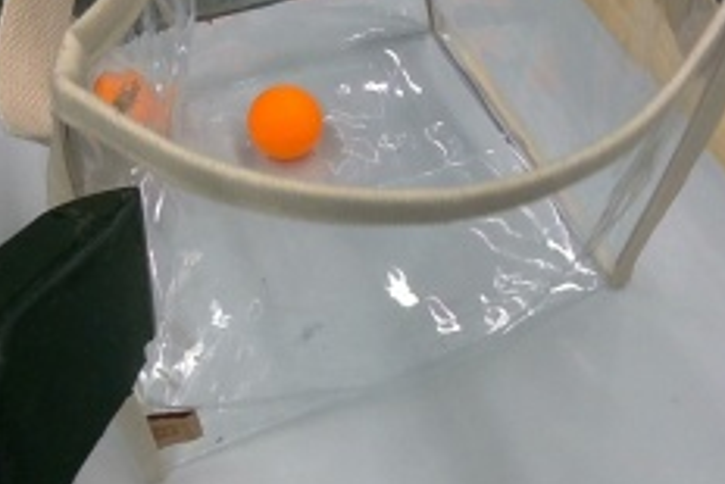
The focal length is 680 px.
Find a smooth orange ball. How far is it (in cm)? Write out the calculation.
Pixel: (282, 123)
Endpoints: (260, 96), (313, 149)
Apparent span = sqrt((313 - 260)^2 + (149 - 96)^2) = 75 px
Real span: about 4.0 cm
Distance from the camera = focal length * real span / apparent span = 680 * 4.0 / 75 = 36.3 cm
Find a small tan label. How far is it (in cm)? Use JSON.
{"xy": [173, 426], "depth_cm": 25.9}
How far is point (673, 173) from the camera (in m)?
0.275
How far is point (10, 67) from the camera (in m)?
0.226
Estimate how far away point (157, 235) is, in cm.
35.6
